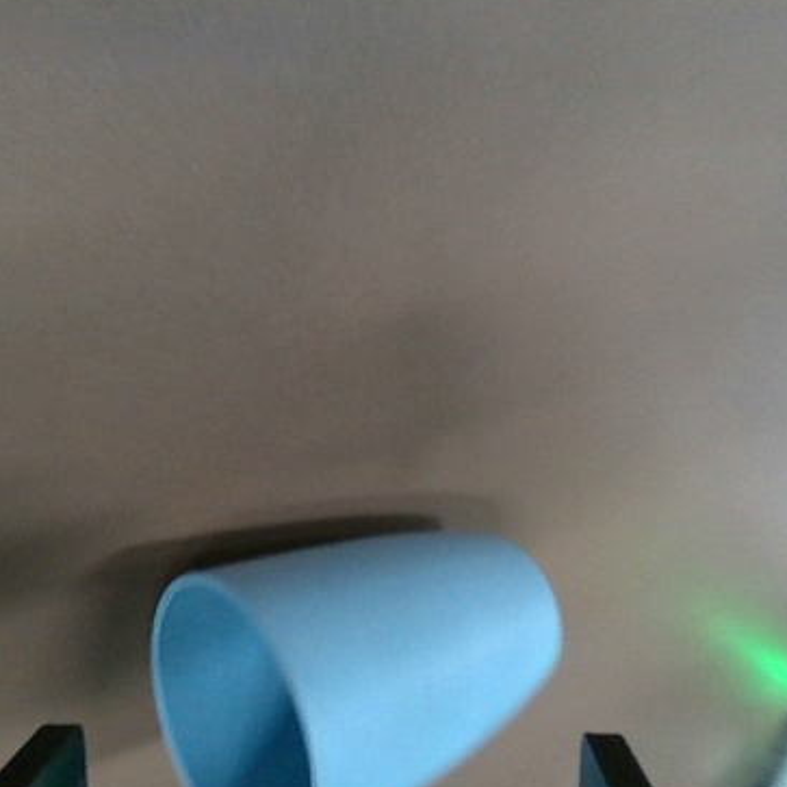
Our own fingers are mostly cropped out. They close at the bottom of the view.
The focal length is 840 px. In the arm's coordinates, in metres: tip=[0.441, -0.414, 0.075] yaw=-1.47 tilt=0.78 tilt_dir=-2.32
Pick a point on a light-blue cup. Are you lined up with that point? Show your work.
Light-blue cup: pixel (328, 679)
Spot straight below the gripper: (328, 772)
Gap right in the picture ≈ 0.007 m
Gap up in the picture ≈ 0.012 m
Picture right, in the arm's axes = (cos(yaw), sin(yaw)) = (cos(-1.47), sin(-1.47)) = (0.101, -0.995)
Picture up, in the arm's axes = (-sin(yaw), cos(yaw)) = (0.995, 0.101)
Move = gap right × picture right + gap up × picture up = 0.007 × (0.101, -0.995) + 0.012 × (0.995, 0.101) = (0.013, -0.006) m
New position = tip + move = (0.441, -0.414) + (0.013, -0.006) = (0.454, -0.420) m
Distance to move = √(0.013² + (-0.006)²) = 0.014 m
Lined up (within 0.02 m)? 0.014 < 0.02, so yes
